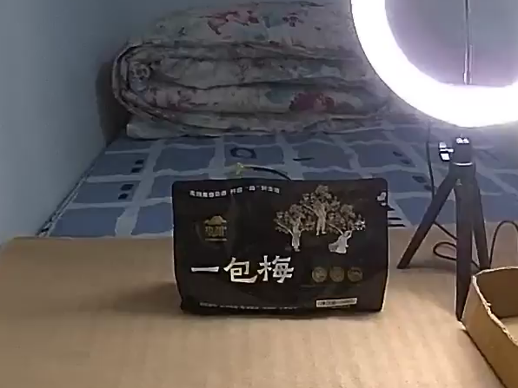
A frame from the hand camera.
**Suppose the image is mirrored so that its left and right trade places. Is the tripod at column 459, row 180 then on the left or right side?**
left

**If the camera pans right, will the tripod at column 459, row 180 drift toward the middle of the frame?**
yes

